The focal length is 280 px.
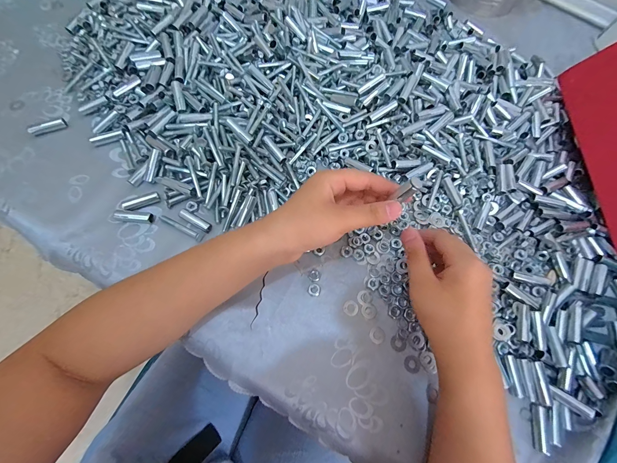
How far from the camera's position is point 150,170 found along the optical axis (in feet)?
1.084

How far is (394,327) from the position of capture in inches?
11.70

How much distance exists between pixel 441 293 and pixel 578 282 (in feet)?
0.752

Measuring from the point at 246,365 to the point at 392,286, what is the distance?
176mm

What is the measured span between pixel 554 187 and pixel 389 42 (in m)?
0.322

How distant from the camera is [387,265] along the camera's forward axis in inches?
12.69

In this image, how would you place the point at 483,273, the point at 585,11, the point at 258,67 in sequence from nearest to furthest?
the point at 483,273
the point at 258,67
the point at 585,11

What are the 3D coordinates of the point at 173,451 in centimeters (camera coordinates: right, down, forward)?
(-18.3, 29.8, 36.9)

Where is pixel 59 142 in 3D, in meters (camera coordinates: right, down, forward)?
(-0.311, -0.110, 0.342)

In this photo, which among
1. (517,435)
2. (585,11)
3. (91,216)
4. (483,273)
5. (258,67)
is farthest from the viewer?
(585,11)

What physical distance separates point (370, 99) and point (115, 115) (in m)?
0.335

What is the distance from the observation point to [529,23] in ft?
1.812

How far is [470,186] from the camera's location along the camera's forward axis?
36.6cm

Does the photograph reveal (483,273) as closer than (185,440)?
Yes

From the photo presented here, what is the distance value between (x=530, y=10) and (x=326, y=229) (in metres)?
0.718

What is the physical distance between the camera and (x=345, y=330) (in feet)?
0.959

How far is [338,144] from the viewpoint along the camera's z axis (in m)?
0.368

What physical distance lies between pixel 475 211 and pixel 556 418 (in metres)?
0.230

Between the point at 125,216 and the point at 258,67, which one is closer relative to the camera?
the point at 125,216

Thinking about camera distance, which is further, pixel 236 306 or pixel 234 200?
pixel 234 200

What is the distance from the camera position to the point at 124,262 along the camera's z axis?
0.296 meters

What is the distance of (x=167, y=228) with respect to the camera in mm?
315

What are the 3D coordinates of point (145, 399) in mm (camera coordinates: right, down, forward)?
(-242, 249, 404)
